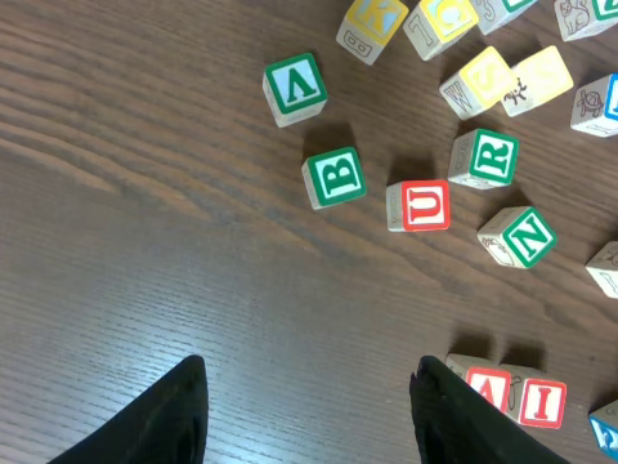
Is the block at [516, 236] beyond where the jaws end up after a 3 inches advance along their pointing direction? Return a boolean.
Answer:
True
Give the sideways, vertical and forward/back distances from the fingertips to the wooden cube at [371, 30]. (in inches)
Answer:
Right 1.5 inches, up 2.8 inches and forward 8.1 inches.
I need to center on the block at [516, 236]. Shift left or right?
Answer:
Right.
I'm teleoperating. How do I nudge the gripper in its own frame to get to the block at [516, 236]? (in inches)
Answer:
Right 5.2 inches, down 1.8 inches and forward 6.4 inches.
